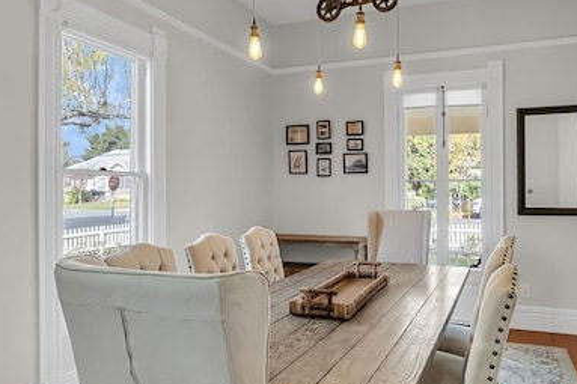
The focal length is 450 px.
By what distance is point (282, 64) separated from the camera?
4936 mm

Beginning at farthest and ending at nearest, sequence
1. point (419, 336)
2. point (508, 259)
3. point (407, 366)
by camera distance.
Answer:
1. point (508, 259)
2. point (419, 336)
3. point (407, 366)

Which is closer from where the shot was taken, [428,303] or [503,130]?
[428,303]

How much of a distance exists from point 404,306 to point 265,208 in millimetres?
2916

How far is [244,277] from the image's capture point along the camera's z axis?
3.55 ft

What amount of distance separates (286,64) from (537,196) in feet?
9.43

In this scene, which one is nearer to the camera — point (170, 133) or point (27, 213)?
point (27, 213)

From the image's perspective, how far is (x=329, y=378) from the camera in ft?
4.50

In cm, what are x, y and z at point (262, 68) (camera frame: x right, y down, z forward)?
(-25, -131, 481)

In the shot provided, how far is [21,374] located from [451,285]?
7.85 feet

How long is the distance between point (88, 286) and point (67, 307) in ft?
0.38

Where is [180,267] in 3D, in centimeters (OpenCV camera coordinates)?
(-85, 61, 377)

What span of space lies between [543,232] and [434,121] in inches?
56.5

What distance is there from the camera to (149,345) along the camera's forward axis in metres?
1.15

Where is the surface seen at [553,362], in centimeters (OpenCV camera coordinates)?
(194, 125, 311)

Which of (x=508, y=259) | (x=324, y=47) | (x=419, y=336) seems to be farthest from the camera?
(x=324, y=47)

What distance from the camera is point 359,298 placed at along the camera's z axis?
2.10 meters

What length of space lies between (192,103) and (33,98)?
1329 millimetres

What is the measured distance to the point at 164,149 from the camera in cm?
352

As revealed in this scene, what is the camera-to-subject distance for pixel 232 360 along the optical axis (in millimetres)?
1075

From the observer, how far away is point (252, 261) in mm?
2987

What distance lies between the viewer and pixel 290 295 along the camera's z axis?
7.86 ft

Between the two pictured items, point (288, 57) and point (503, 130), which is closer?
point (503, 130)
